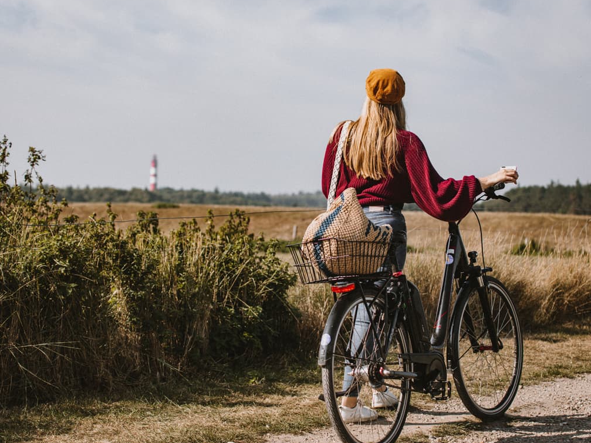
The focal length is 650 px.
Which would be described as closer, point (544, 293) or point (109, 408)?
point (109, 408)

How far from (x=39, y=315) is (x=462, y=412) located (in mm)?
3081

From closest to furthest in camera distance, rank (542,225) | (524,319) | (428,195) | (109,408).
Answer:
(428,195)
(109,408)
(524,319)
(542,225)

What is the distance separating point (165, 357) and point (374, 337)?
2.33 metres

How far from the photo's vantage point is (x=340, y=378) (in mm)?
3777

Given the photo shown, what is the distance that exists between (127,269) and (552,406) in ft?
11.1

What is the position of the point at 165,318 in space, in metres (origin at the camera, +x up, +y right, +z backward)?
(-0.79, -1.06, -5.31)

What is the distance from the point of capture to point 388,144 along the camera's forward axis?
373cm

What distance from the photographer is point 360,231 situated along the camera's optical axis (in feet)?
11.1

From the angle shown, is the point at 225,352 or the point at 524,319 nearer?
the point at 225,352

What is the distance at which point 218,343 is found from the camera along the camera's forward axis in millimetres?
5629

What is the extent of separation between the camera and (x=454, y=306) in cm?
415

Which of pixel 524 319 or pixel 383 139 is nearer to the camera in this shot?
pixel 383 139

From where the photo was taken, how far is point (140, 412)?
14.5ft

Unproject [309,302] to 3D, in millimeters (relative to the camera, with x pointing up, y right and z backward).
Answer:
(-808, 140, -6522)

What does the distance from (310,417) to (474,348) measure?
3.91 ft

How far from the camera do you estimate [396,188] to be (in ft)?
12.5

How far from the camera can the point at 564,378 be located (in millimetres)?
5691

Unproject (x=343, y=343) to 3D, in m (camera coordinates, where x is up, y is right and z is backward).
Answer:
(-0.67, 0.26, -3.58)

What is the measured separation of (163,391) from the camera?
4.90 meters

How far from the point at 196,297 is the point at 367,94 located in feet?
8.30

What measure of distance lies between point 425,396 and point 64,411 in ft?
8.51

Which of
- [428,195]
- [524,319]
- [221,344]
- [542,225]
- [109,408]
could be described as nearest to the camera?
[428,195]
